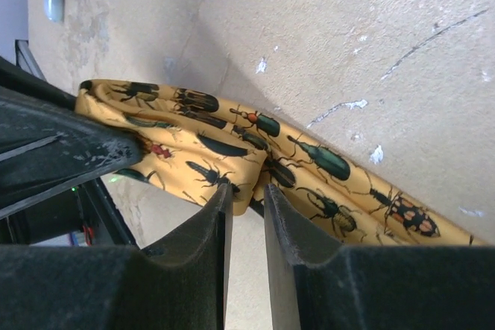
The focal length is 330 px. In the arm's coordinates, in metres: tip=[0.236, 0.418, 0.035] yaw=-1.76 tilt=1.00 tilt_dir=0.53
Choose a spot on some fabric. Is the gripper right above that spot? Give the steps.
Fabric: pixel (215, 143)
Spot straight below the gripper: (247, 189)
Gap right in the image ≈ -0.009 m
Gap up in the image ≈ 0.022 m
Image right, in the arm's axes = (cos(yaw), sin(yaw)) = (cos(-1.76), sin(-1.76)) = (-0.188, -0.982)
Image up, in the arm's axes = (-sin(yaw), cos(yaw)) = (0.982, -0.188)
Move = gap right * image right + gap up * image up = -0.009 * (-0.188, -0.982) + 0.022 * (0.982, -0.188) = (0.023, 0.005) m
New position = tip + move = (0.236, 0.418) + (0.023, 0.005) = (0.259, 0.423) m
Distance to move = sqrt(0.023^2 + 0.005^2) = 0.024 m
Lined up (within 0.02 m)? 0.024 >= 0.02, so no
